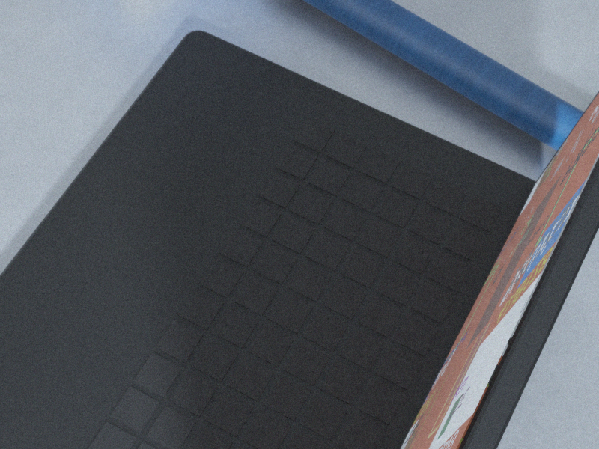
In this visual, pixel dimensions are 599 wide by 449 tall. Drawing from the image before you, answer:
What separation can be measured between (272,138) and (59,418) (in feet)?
0.587

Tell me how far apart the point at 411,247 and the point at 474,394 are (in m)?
0.213

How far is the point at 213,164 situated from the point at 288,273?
0.073 metres

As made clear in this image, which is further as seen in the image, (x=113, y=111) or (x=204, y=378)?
(x=113, y=111)

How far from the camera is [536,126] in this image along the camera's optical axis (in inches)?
21.94

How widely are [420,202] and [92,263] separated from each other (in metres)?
0.165

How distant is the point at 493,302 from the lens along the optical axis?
41.4 cm

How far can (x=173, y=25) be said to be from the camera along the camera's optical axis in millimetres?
606

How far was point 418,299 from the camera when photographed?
20.10 inches

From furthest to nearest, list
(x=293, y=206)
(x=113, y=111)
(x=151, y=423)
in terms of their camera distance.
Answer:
(x=113, y=111) > (x=293, y=206) > (x=151, y=423)

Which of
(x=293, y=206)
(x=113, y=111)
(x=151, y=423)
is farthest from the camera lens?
(x=113, y=111)

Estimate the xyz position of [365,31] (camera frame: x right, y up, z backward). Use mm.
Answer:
(37, 107, -589)

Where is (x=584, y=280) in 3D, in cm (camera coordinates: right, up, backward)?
(14.2, -2.8, -53.3)

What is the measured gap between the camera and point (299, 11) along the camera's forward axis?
0.613 meters

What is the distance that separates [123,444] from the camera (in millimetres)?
471

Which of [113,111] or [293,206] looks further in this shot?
[113,111]

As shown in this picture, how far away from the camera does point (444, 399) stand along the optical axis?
39.4 centimetres

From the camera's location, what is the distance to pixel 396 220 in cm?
53.2

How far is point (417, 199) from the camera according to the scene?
0.539 m

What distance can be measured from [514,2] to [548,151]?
0.104 m

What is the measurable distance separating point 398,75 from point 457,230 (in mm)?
108

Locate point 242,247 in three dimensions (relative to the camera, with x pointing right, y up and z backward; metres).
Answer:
(-0.028, -0.011, -0.522)
